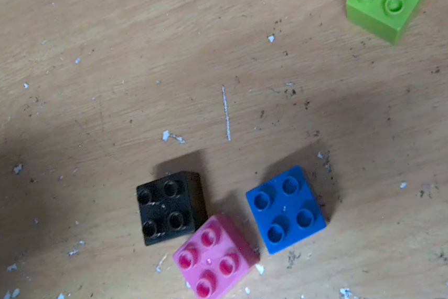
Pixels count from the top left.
the blue brick distance from viewpoint (m) = 0.176
the blue brick width across (m) = 0.032
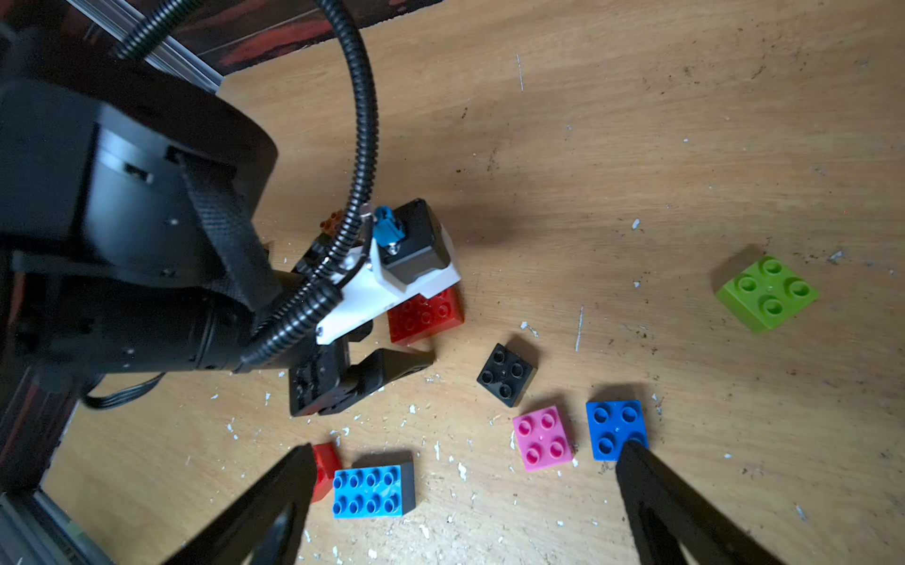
the black brick located at (507, 374) distance from viewpoint (m) = 0.229
the black brick located at (507, 374) width across (m) = 0.033
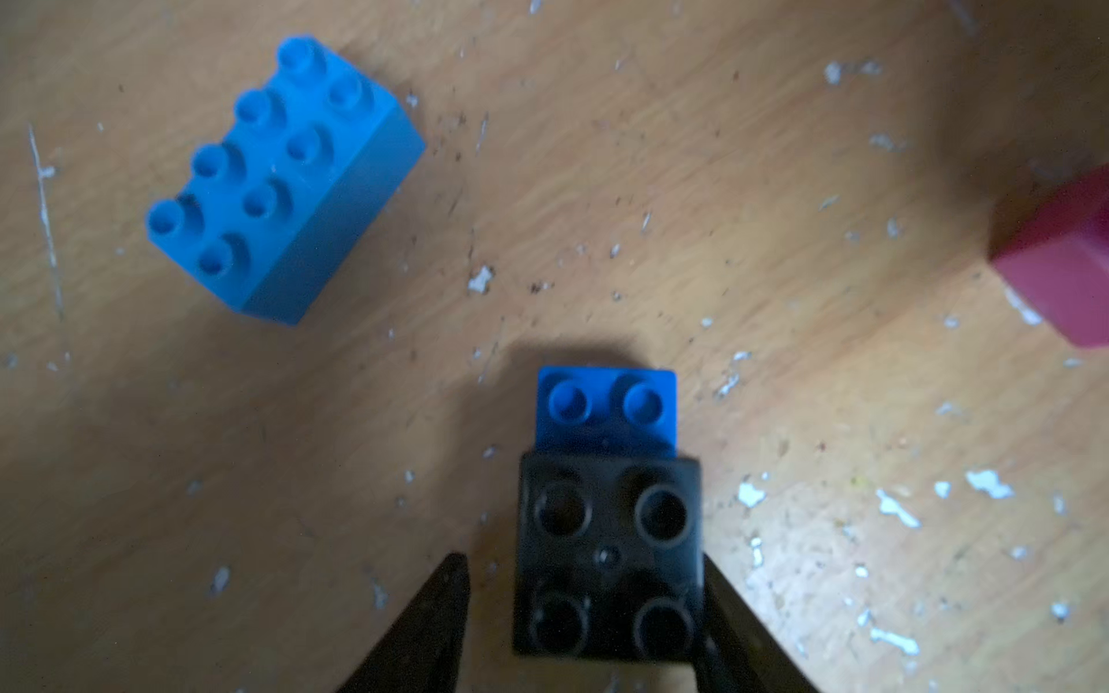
the light blue brick distance from viewpoint (m) = 0.091
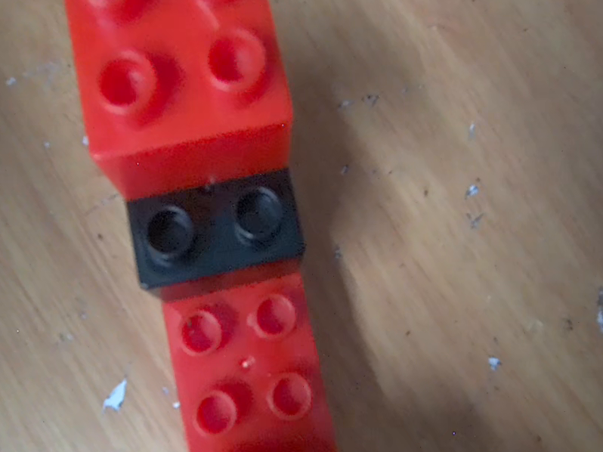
the black brick located at (214, 234) distance from viewpoint (m) = 0.091
